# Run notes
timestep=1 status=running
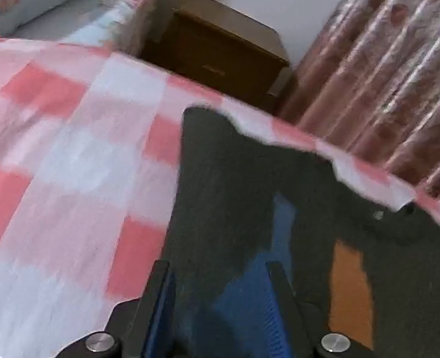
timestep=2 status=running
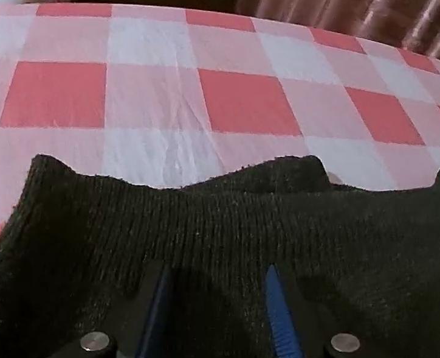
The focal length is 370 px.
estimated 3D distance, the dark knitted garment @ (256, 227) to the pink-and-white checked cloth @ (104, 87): 12.2 cm
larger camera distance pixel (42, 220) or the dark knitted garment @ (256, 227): the dark knitted garment @ (256, 227)
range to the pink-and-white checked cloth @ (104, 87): 20.1 cm
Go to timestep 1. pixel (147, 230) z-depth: 19.8 cm
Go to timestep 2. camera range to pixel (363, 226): 15.3 cm
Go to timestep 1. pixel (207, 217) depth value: 19.1 cm
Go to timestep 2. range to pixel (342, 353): 7.2 cm
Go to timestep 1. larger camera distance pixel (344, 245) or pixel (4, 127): pixel (344, 245)
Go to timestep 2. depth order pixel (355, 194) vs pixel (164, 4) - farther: pixel (164, 4)
